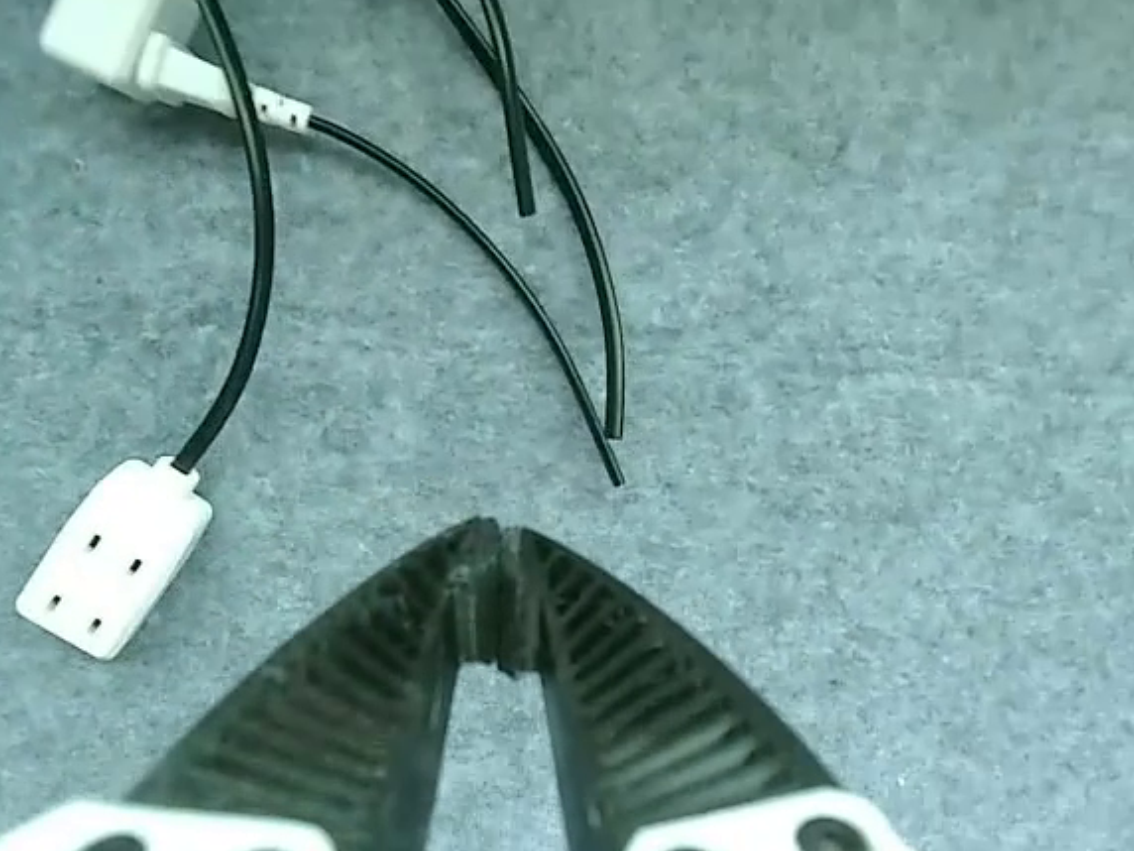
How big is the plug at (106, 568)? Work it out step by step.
True span ~ 5.5 cm
Edges: (57, 638), (175, 471)
Span in pixels = sqrt((175 - 57)**2 + (638 - 471)**2) = 204 px
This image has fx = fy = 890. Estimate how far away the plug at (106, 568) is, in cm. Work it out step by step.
Depth = focal length * true span / span in pixels = 890 * 5.5 / 204 = 24.0 cm
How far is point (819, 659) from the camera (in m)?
0.26
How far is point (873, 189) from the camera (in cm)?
24.0
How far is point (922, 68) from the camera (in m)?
0.23
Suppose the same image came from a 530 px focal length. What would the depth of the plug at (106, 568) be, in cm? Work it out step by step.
Depth = focal length * true span / span in pixels = 530 * 5.5 / 204 = 14.3 cm
